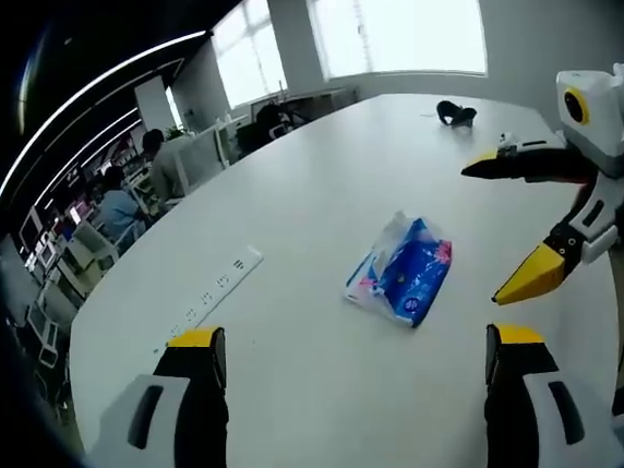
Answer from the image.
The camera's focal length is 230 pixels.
Compute the depth of pixel 429,412 in camera coordinates. A rough figure will do. Answer in a sentence.
Answer: It's about 15 cm away.
Estimate how far from the lens pixel 242,298 is. A rough figure will do. Answer in a sentence.
Answer: It's about 33 cm away.
Looking at this photo, what's the depth of pixel 180,298? A rough figure will do. Answer in a sentence.
Answer: It's roughly 37 cm from the lens.
From the camera, how far is pixel 238,236? A rough figure will do. Tell me briefly.
Answer: Approximately 47 cm.
How far off is pixel 169,168 from whoever took this picture? A rough figure will do. Tell me briefly.
Answer: Roughly 141 cm from the viewpoint.
What's the as-the-crow-flies distance from pixel 429,412 to pixel 180,298? A rough figure will do. Tell me briefly.
Answer: Roughly 42 cm.
Which is farther from the spot the photo was taken from, pixel 310,105 or pixel 303,175? Answer in a sentence.
Answer: It would be pixel 310,105.
